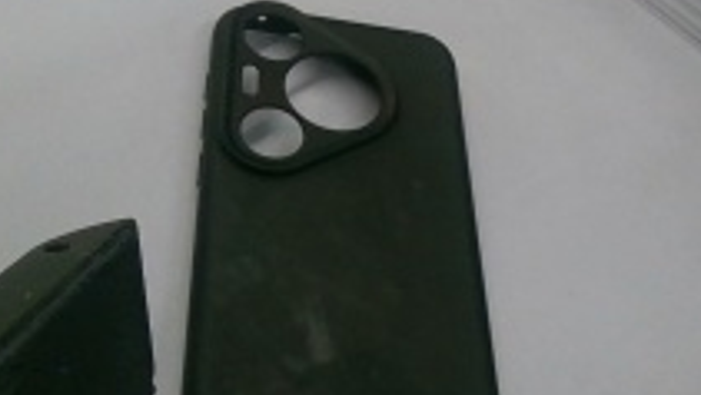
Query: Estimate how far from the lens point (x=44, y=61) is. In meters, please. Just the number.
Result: 0.216
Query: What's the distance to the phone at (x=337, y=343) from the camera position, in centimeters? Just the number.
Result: 17.6
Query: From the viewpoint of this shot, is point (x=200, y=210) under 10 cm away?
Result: No
